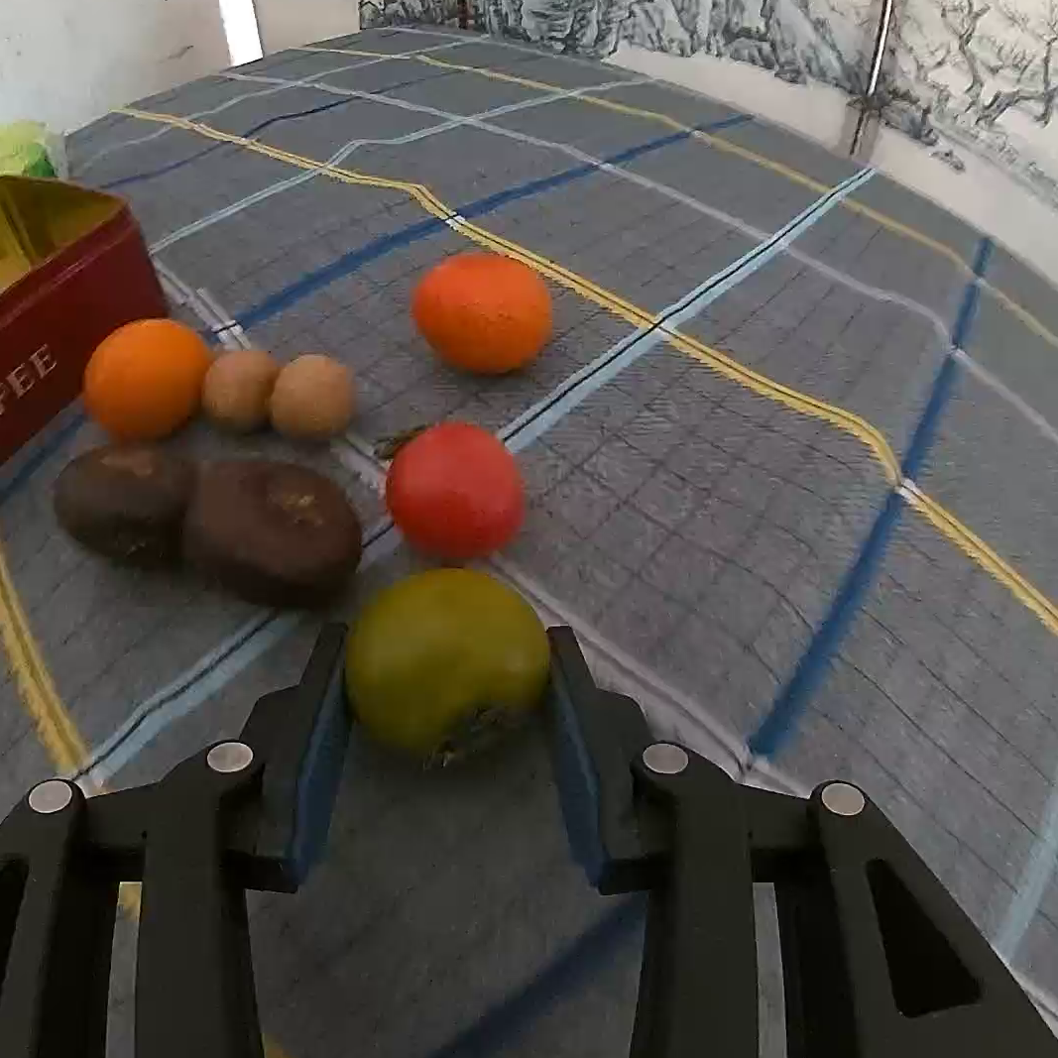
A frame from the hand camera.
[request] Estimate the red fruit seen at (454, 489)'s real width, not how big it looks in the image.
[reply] 2.9 cm
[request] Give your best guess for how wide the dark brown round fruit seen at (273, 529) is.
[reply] 3.9 cm
